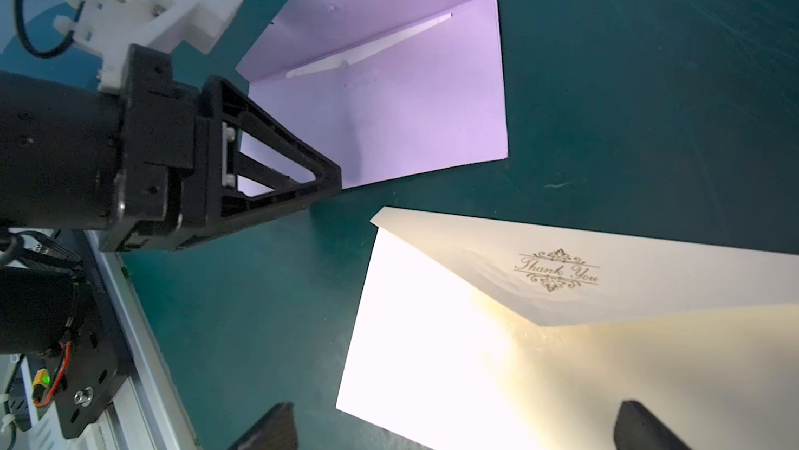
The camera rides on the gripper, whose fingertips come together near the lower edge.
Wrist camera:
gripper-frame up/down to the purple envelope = up: 6 centimetres
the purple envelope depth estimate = 27 centimetres
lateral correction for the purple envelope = left
